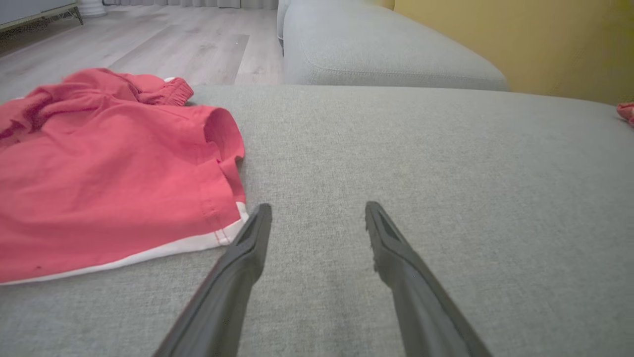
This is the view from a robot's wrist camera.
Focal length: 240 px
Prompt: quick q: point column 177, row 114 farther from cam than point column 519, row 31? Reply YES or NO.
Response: NO

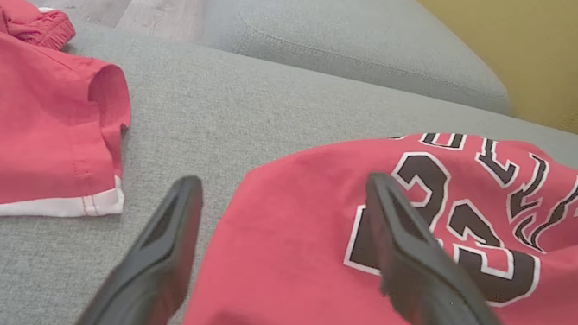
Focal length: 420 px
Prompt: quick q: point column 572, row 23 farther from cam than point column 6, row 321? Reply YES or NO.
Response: YES

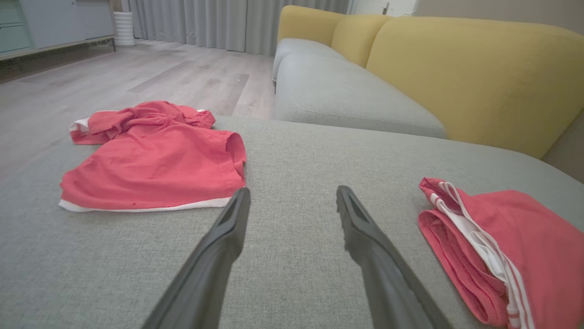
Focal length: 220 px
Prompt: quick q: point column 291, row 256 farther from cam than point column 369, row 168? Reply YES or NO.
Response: NO

